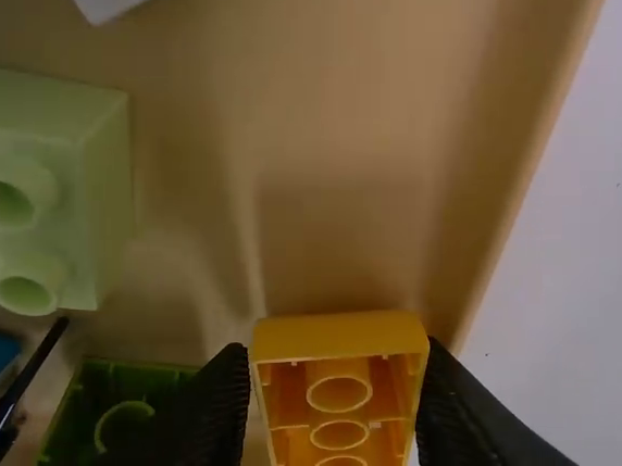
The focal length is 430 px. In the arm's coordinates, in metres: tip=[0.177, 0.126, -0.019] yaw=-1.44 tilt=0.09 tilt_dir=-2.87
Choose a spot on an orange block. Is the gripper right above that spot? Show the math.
Orange block: pixel (341, 339)
Going straight down, the gripper lands at: (332, 363)
Offset right in the image ≈ 0.002 m
Offset up in the image ≈ 0.020 m
Image right, in the arm's axes = (cos(yaw), sin(yaw)) = (cos(-1.44), sin(-1.44)) = (0.130, -0.991)
Image up, in the arm's axes = (-sin(yaw), cos(yaw)) = (0.991, 0.130)
Move = offset right · image right + offset up · image up = 0.002 · (0.130, -0.991) + 0.020 · (0.991, 0.130) = (0.020, 0.001) m
Target = tip + move = (0.177, 0.126) + (0.020, 0.001) = (0.197, 0.127) m
Length of the move = √(0.020² + 0.001²) = 0.02002 m
Lined up (within 0.02 m)? 0.02002 ≥ 0.02, so no
